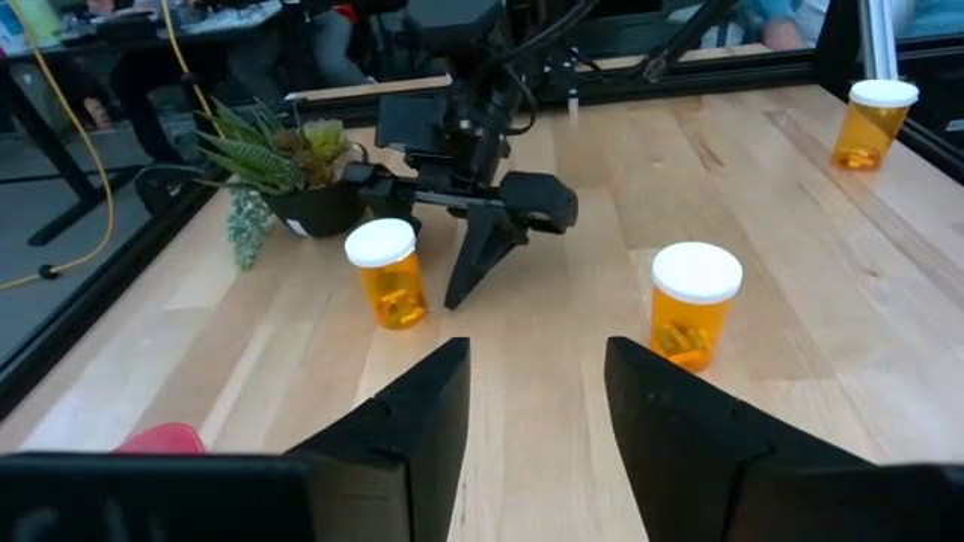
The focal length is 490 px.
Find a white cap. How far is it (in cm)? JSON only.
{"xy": [698, 271], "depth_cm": 25.6}
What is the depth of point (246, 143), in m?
0.37
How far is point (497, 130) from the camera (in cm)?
34.5
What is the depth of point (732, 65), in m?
0.61
